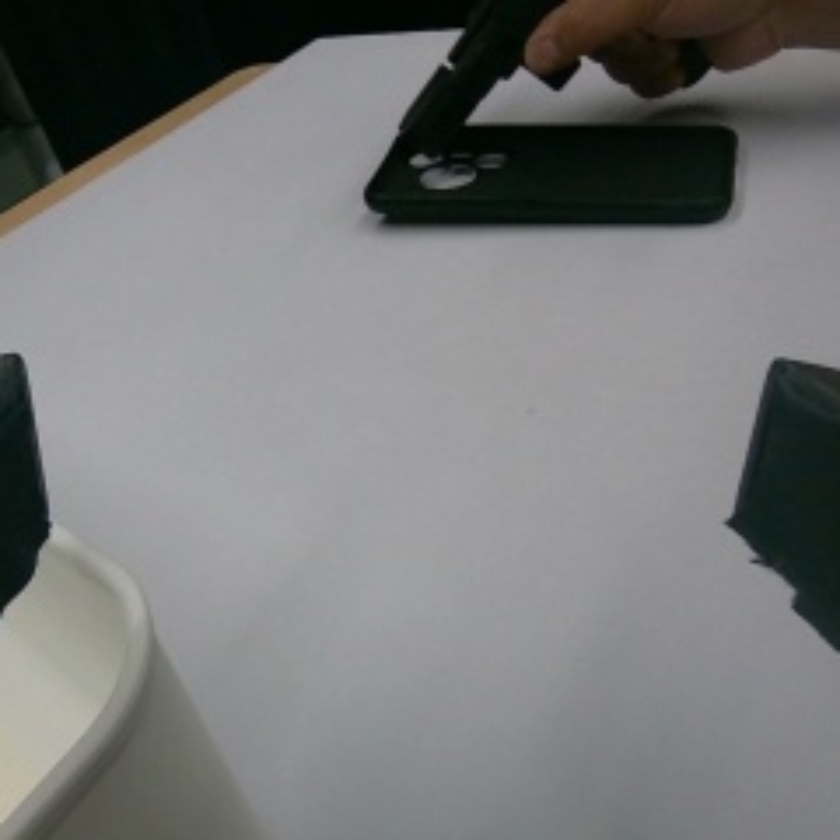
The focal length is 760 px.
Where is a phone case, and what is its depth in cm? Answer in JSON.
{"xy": [523, 173], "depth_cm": 37.4}
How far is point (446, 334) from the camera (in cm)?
30.3
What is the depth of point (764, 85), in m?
0.412
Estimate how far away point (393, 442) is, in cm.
26.2
